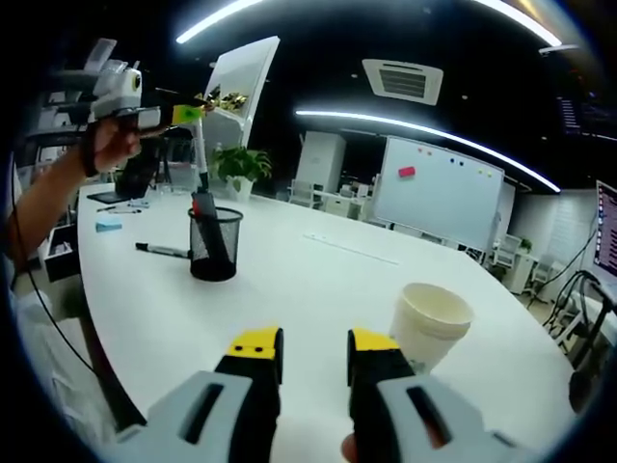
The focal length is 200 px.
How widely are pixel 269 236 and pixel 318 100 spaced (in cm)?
401.3

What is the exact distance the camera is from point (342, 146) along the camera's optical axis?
19.408ft

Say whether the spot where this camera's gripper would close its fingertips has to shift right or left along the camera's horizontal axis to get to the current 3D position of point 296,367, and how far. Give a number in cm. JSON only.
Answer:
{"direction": "left", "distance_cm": 3.1}

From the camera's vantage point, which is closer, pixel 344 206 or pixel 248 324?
pixel 248 324

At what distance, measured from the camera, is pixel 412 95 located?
212.2 centimetres

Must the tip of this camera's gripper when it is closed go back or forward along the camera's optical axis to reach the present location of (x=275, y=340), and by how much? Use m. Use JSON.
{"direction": "back", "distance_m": 0.034}

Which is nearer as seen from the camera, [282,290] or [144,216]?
[282,290]

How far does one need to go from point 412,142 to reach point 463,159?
37.8 cm

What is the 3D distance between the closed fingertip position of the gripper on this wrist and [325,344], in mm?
102

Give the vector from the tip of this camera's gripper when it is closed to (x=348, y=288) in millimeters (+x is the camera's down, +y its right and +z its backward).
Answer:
(45, 43, -217)

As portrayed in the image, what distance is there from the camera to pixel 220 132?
4.232 feet

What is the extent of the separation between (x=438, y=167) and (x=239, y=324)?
4.519 ft

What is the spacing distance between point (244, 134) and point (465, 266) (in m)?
1.496

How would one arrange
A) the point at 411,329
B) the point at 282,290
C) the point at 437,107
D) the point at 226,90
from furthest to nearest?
the point at 437,107 → the point at 226,90 → the point at 282,290 → the point at 411,329

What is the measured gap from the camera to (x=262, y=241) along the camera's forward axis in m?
0.496

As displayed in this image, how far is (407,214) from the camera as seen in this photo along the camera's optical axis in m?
1.250

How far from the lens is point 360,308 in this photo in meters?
0.289

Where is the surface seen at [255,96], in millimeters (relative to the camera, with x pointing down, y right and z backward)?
(-975, -446, -1184)

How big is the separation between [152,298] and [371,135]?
6202 millimetres

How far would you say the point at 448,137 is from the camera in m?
3.086

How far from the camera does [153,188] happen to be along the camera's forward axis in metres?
0.901

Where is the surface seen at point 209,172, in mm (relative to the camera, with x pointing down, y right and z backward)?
(-354, -641, -1049)

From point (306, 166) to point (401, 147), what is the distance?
5090mm

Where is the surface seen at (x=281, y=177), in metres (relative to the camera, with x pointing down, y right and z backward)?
(-1.570, -1.048, -5.626)

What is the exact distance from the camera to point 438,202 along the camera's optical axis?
114.7 cm

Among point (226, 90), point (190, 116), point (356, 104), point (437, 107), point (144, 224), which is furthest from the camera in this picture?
point (356, 104)

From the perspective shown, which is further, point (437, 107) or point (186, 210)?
point (437, 107)
